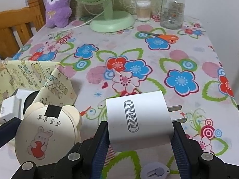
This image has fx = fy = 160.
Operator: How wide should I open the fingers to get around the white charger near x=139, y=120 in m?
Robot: Roughly 0.045 meters.
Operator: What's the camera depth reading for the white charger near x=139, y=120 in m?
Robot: Roughly 0.110 meters.
